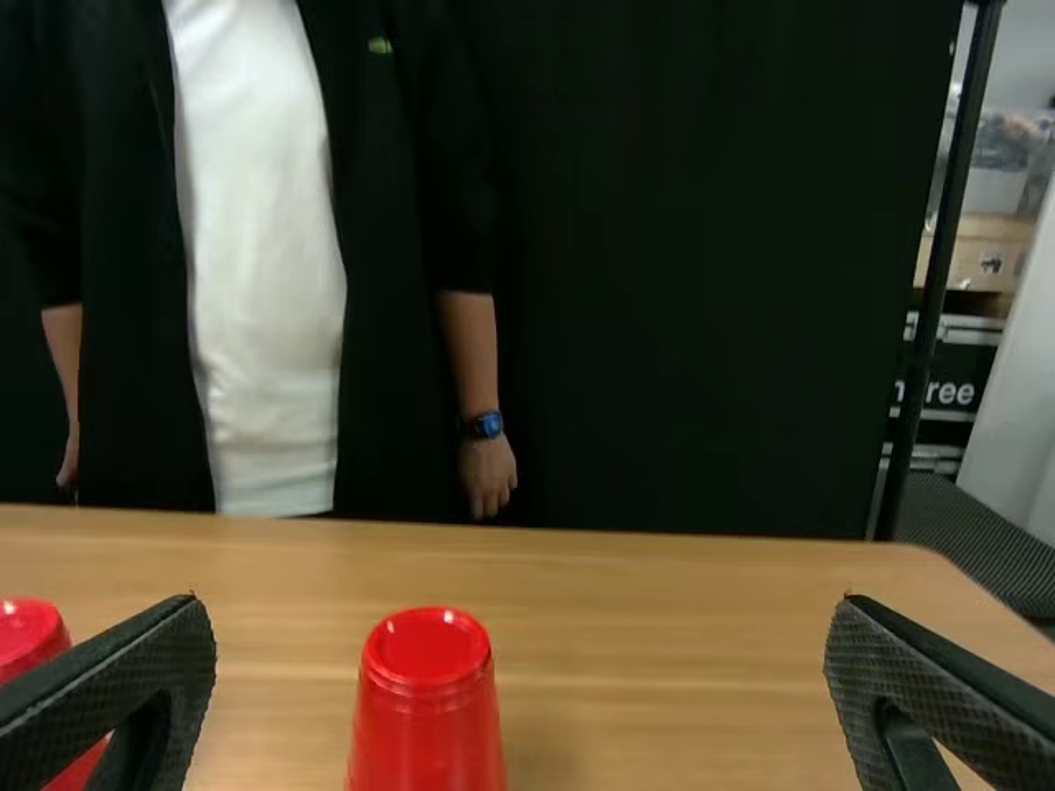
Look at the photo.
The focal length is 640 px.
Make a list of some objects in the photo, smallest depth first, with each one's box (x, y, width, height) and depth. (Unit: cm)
red plastic cup: [346, 606, 160, 185]; 28.8 cm
blue wristwatch: [460, 410, 44, 30]; 73.0 cm
black curtain: [453, 0, 508, 537]; 75.6 cm
black mesh chair: [895, 473, 160, 153]; 148.5 cm
brown cardboard box: [913, 214, 122, 79]; 207.9 cm

